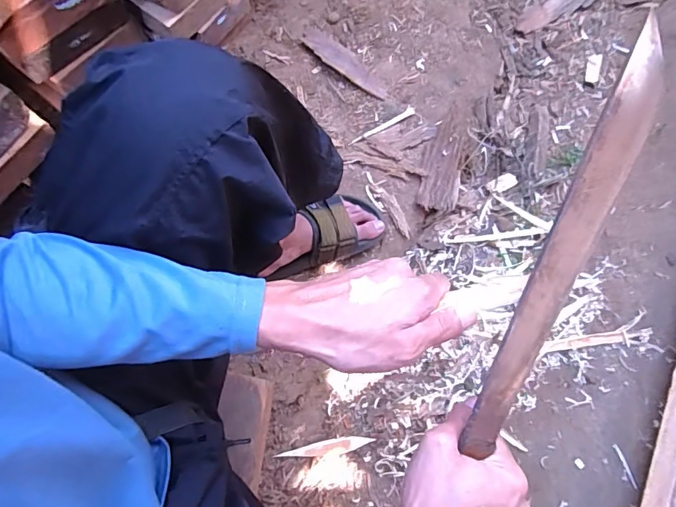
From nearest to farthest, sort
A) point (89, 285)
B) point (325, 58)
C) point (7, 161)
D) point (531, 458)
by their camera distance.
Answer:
1. point (89, 285)
2. point (7, 161)
3. point (531, 458)
4. point (325, 58)

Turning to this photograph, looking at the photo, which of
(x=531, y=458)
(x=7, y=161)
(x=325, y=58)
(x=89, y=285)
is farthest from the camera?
(x=325, y=58)

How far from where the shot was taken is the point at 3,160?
0.52m

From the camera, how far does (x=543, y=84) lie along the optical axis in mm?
966

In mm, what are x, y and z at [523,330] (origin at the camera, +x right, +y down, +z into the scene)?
(133, 56, 331)

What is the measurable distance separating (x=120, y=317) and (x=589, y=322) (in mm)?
747

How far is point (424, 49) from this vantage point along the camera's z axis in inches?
35.86

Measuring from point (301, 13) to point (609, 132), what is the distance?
0.75 m

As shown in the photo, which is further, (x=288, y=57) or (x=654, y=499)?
(x=288, y=57)

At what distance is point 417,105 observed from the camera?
0.86 meters

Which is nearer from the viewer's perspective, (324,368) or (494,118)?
(324,368)

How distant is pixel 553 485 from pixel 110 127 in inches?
29.44

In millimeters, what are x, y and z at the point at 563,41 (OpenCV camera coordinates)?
(485, -457, 992)

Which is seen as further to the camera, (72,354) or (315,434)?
(315,434)

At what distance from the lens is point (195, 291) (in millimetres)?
308

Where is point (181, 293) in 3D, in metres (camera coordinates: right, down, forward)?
(-0.104, 0.027, 0.308)

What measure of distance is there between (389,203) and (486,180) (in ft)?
0.77

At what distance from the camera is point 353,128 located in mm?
847

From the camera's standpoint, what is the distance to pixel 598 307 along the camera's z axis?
30.98 inches

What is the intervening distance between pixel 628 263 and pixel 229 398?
69.7 cm

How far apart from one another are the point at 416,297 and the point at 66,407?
0.24m

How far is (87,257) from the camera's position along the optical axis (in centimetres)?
31.6

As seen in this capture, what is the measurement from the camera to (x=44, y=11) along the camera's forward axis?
1.398 feet
